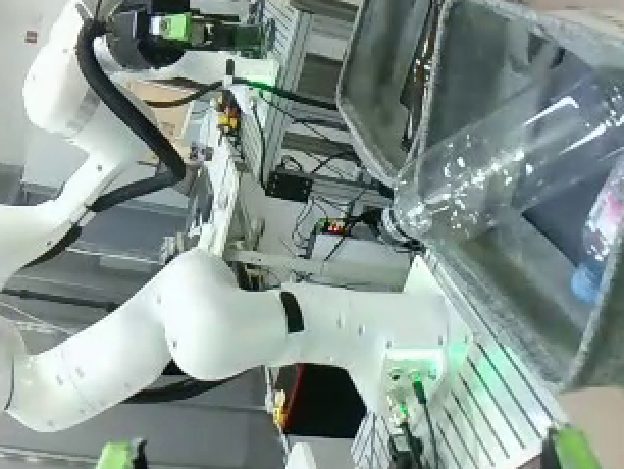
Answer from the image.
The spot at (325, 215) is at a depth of 2.539 meters.
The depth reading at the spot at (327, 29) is 2.430 meters.
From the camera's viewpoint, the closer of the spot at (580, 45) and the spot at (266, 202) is the spot at (580, 45).
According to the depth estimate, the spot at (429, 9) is 0.888 meters from the camera.
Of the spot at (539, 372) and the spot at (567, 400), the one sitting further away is the spot at (567, 400).
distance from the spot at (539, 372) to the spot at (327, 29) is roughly 2.127 meters
